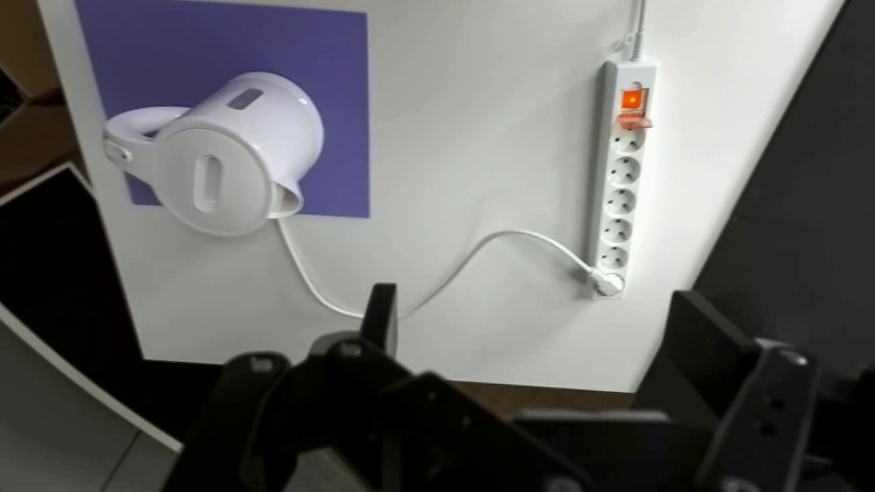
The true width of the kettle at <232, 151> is 0.129 m.
